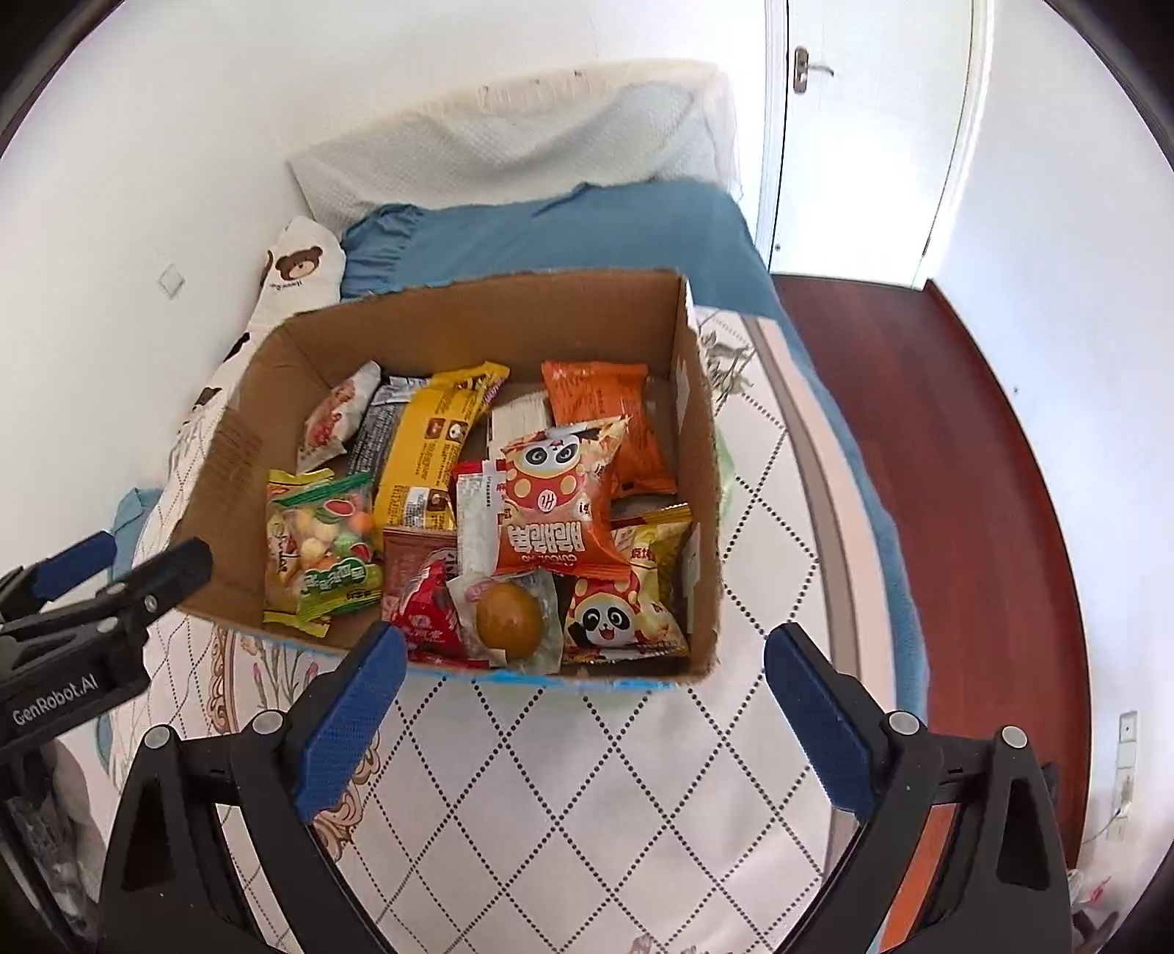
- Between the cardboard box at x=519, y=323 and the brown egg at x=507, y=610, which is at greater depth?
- The cardboard box
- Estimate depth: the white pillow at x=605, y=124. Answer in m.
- Approx. 1.056 m
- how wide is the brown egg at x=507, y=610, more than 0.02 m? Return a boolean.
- True
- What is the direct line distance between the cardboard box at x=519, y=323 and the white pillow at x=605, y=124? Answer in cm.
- Approx. 127.2 cm
